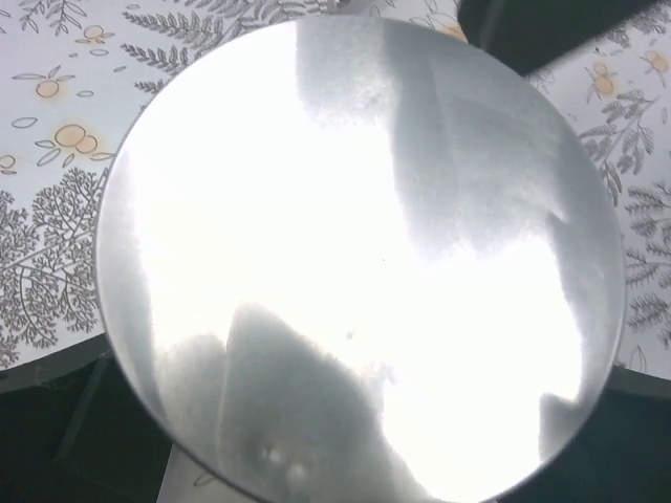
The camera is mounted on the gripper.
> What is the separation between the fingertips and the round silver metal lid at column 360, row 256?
I estimate 91 mm.
